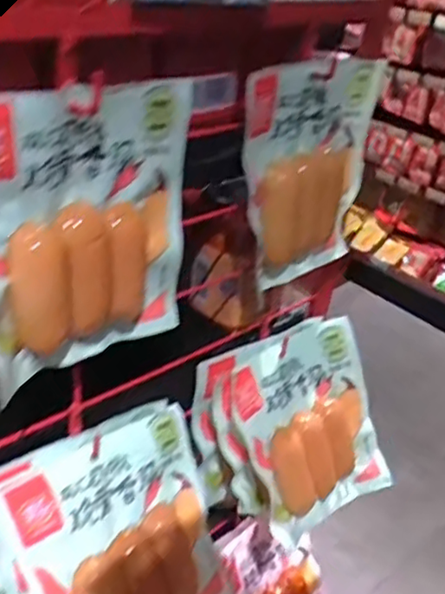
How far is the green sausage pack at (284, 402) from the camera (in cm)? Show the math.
Endpoints: (243, 350), (294, 546)
Real size ≈ 15.9 cm
Apparent size = √((294 - 243)² + (546 - 350)²) = 203 px
Focal length ≈ 640 px
Distance from the camera = focal length × real size / apparent size = 640 × 15.9 / 203 = 50.1 cm
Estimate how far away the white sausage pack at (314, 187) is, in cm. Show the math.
Endpoints: (308, 59), (297, 278)
Real size ≈ 14.4 cm
Apparent size = √((308 - 297)² + (278 - 59)²) = 219 px
Distance from the camera = focal length × real size / apparent size = 640 × 14.4 / 219 = 42.1 cm
